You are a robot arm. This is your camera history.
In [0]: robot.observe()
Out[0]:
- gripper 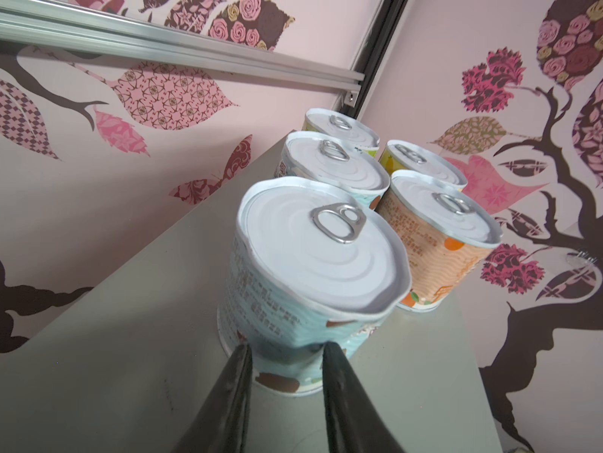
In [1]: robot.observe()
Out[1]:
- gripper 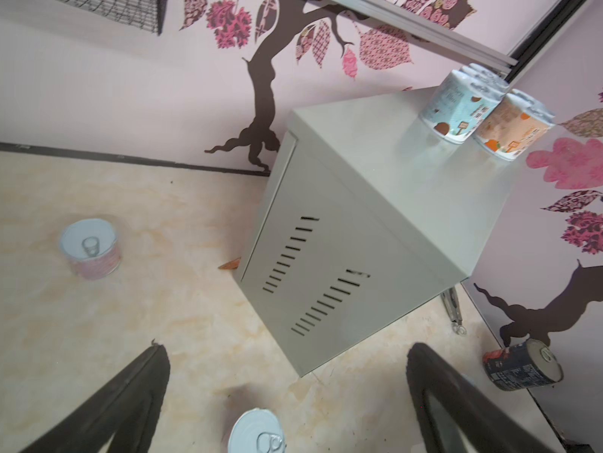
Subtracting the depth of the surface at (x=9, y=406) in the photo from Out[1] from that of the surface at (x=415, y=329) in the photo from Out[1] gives 12.2 inches.
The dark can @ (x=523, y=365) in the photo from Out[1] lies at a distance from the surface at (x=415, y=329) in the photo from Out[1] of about 7.8 inches.
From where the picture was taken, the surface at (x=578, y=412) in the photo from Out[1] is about 24.4 inches away.
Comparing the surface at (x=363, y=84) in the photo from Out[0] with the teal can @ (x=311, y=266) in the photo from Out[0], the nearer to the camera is the teal can @ (x=311, y=266) in the photo from Out[0].
